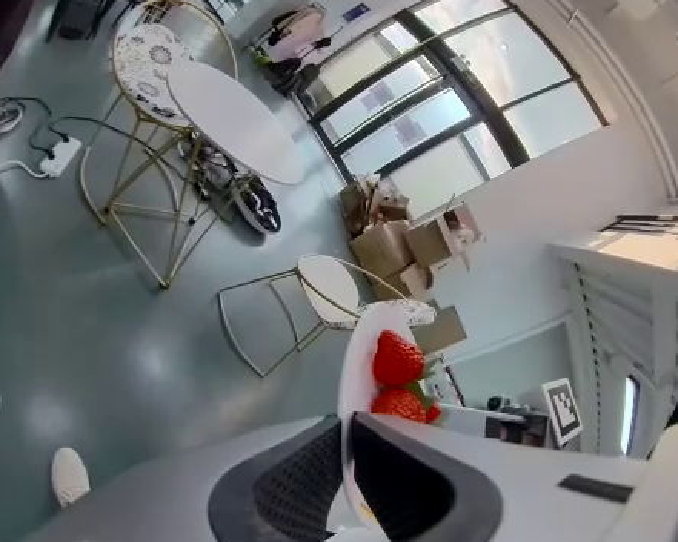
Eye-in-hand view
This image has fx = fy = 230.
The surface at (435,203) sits 3520 mm from the camera.
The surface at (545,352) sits 2776 mm from the camera.
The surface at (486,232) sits 2990 mm from the camera.
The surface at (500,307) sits 3056 mm from the camera.
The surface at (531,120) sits 2679 mm from the camera.
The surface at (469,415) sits 167 mm from the camera.
